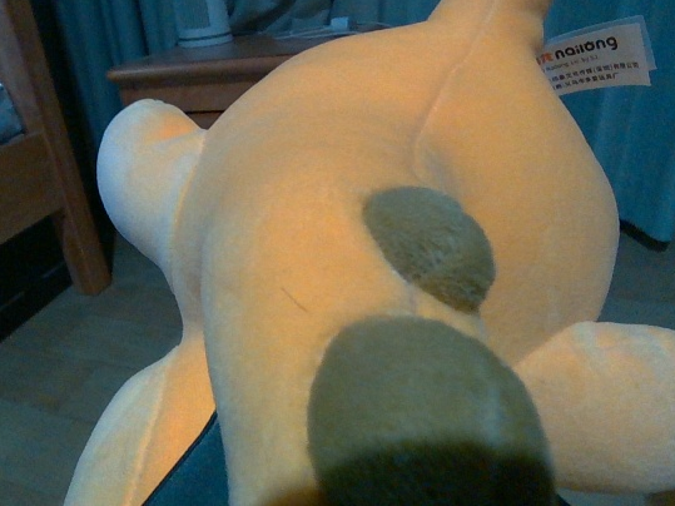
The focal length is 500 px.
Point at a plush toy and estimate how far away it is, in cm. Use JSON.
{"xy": [381, 242], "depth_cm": 6.8}
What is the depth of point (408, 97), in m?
0.114
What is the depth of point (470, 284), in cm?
7.0
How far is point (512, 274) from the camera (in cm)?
10.9
